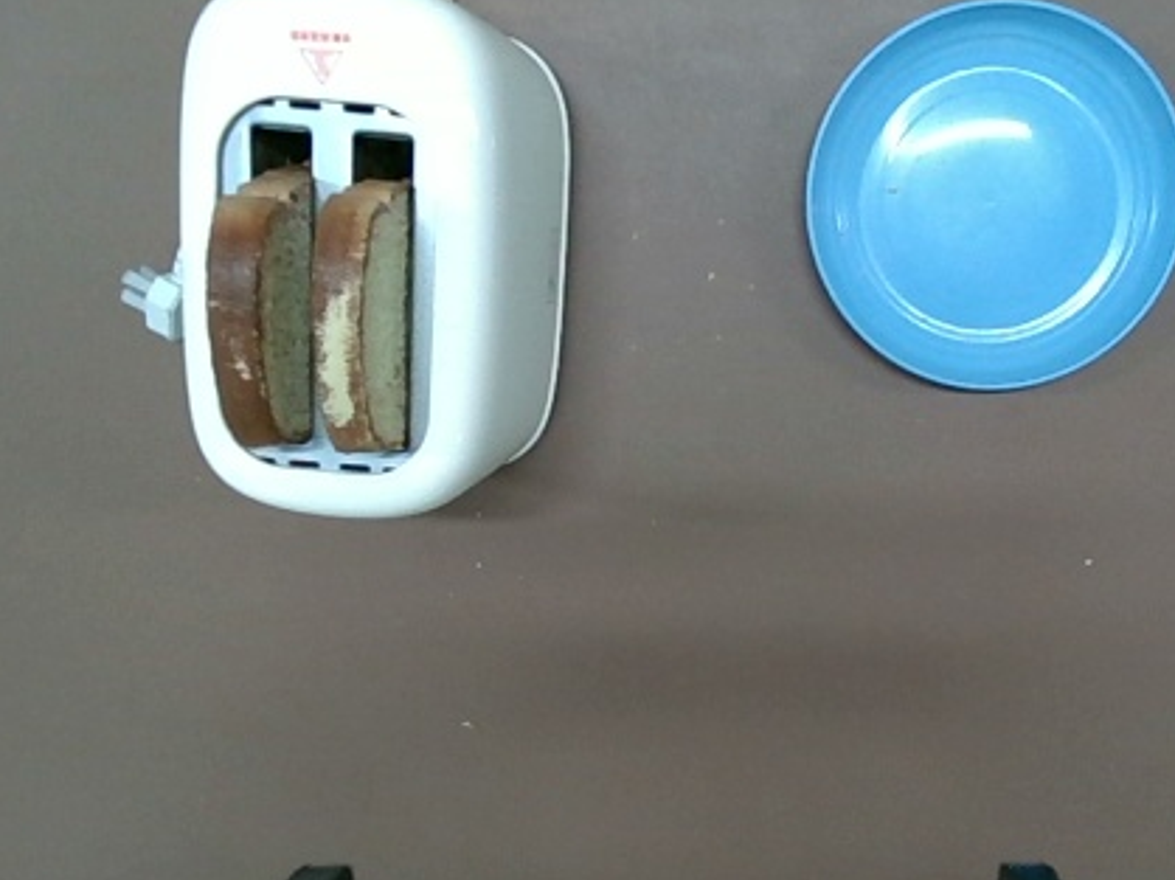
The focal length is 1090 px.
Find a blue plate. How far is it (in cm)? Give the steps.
Position in the image: (999, 170)
Edges: (858, 333), (1137, 54)
Size in pixels = sqrt((1137 - 858)^2 + (333 - 54)^2) = 395 px
Real size: about 19.7 cm
Depth = focal length * real size / size in pixels = 1090 * 19.7 / 395 = 54.4 cm
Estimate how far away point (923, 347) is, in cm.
58.9
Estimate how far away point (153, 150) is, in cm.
58.9
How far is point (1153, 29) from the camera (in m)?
0.567
